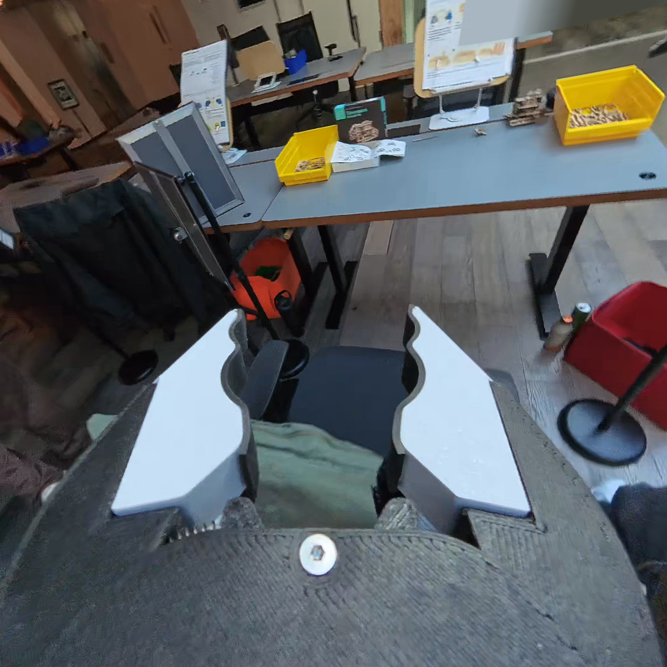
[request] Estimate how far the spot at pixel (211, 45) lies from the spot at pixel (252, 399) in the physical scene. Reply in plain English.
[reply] The segment joining the spot at pixel (252, 399) and the spot at pixel (211, 45) has a length of 69.3 in.
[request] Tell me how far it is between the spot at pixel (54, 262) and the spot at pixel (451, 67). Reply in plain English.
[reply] The distance separating the spot at pixel (54, 262) and the spot at pixel (451, 67) is roughly 65.8 in.
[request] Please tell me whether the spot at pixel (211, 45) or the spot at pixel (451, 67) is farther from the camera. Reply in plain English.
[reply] Of the spot at pixel (211, 45) and the spot at pixel (451, 67), the more remote from the camera is the spot at pixel (211, 45).
